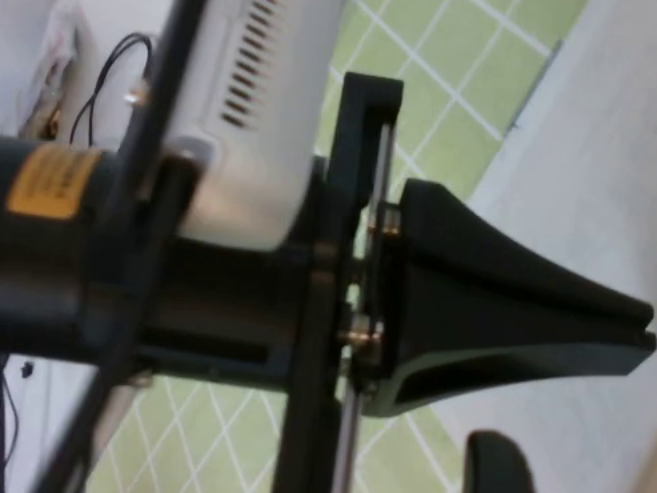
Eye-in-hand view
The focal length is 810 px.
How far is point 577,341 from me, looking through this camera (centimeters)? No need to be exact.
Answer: Roughly 21 centimeters
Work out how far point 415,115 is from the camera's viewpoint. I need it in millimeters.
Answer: Roughly 428 millimeters
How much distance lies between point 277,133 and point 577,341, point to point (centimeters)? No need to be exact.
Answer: Roughly 10 centimeters
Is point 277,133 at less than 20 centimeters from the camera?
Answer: Yes
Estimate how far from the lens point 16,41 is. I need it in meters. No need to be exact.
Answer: Roughly 1.07 meters
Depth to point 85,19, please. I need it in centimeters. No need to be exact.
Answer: Roughly 93 centimeters
